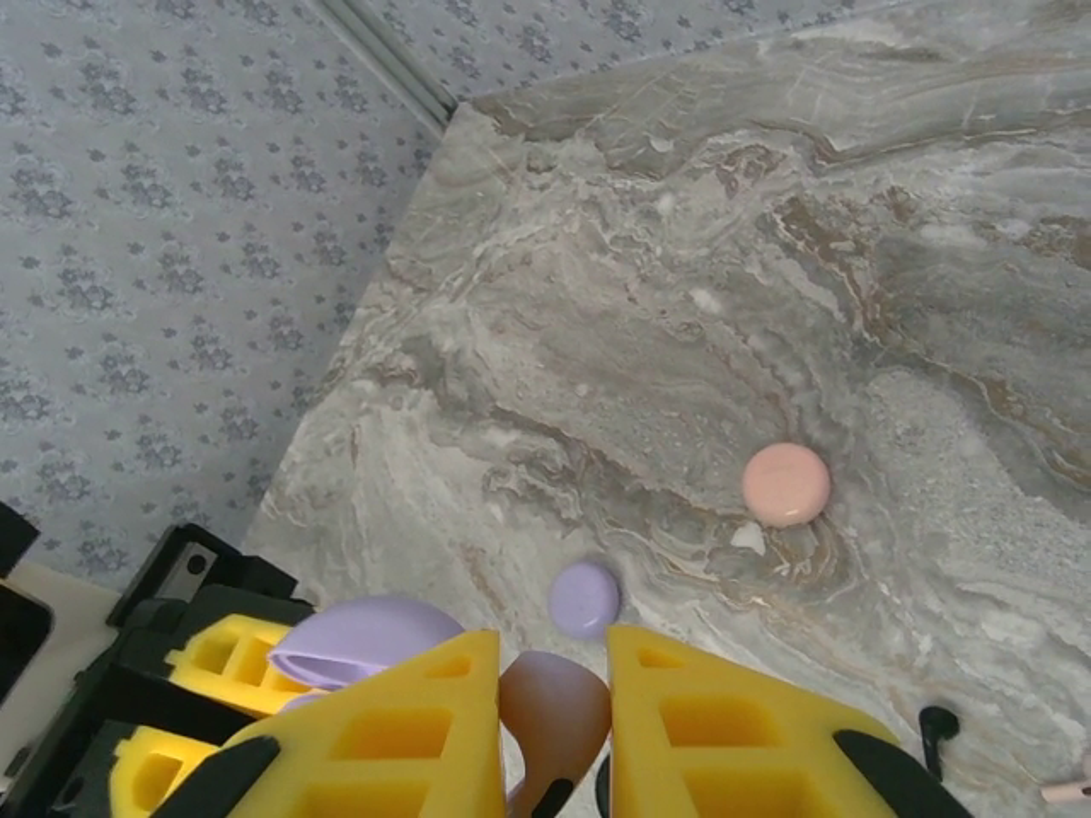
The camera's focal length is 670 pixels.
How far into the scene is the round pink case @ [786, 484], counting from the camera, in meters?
0.377 meters

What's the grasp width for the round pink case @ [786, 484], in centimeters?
4.9 centimeters

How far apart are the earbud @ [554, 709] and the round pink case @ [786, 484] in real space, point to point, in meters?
0.321 meters

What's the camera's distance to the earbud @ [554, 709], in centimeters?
8.6 centimeters

